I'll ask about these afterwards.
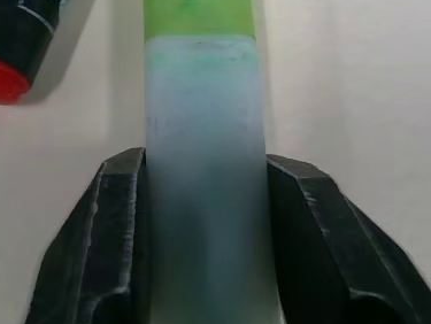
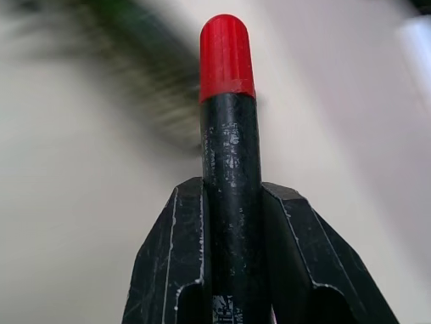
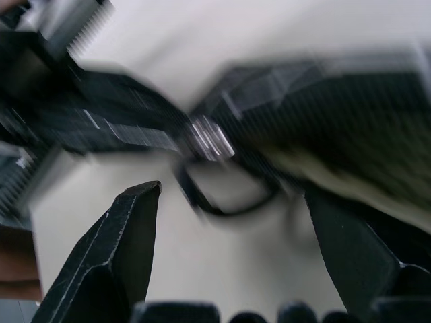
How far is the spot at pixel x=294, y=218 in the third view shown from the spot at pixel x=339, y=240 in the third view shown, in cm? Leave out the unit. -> 2.9
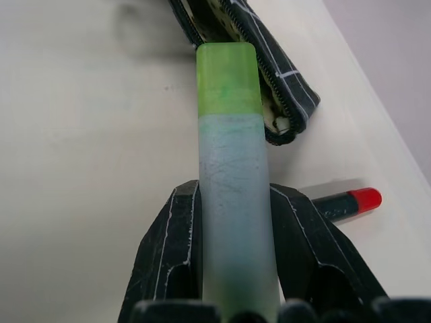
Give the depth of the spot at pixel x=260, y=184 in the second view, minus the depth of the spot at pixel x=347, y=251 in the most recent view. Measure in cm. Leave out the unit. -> 3.1
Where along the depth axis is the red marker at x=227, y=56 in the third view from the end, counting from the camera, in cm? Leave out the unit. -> 10.2
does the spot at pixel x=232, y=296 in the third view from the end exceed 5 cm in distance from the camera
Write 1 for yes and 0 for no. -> 1
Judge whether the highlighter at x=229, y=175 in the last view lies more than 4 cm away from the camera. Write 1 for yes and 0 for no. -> 1
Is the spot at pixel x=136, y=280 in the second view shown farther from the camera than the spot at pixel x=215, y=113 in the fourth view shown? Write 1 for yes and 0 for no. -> 0
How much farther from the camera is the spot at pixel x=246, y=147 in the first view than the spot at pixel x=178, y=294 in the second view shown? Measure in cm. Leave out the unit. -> 3.0
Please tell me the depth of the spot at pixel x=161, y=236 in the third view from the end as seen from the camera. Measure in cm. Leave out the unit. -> 6.8
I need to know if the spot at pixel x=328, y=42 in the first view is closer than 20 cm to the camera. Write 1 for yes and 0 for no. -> 1
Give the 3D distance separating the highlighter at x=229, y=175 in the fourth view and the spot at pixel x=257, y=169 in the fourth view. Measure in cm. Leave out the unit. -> 0.9
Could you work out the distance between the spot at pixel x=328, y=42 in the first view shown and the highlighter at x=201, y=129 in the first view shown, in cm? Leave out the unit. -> 4.9
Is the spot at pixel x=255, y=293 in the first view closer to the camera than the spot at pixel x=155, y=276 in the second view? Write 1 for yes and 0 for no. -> 0
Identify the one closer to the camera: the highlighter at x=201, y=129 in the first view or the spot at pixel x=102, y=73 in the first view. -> highlighter at x=201, y=129 in the first view
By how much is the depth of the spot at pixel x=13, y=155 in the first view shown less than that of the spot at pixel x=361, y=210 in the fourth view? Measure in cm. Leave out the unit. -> 8.7
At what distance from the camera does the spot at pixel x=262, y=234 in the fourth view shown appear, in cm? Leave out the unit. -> 7.9
